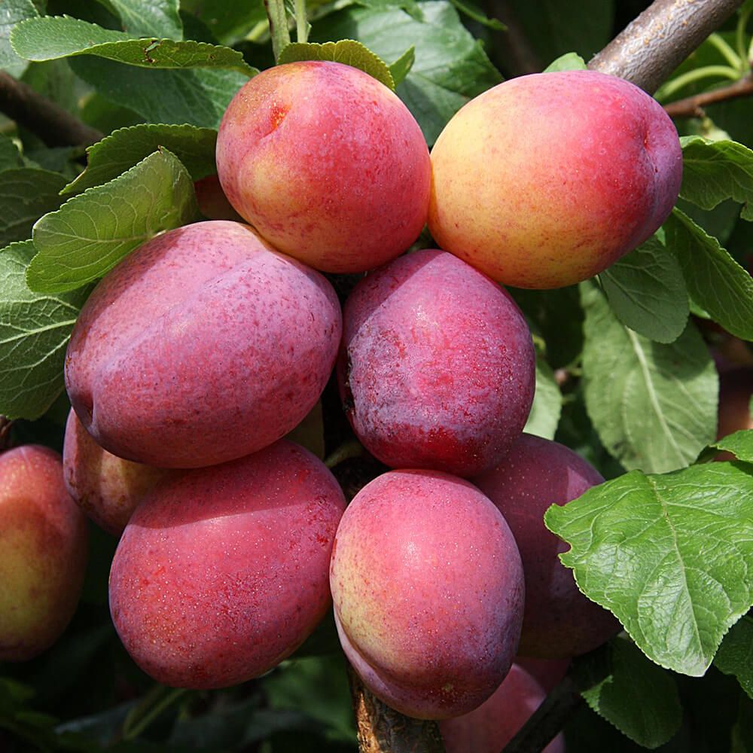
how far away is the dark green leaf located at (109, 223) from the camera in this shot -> 0.26 m
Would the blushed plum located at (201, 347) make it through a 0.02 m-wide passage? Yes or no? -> no
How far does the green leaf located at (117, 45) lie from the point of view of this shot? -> 0.26 m
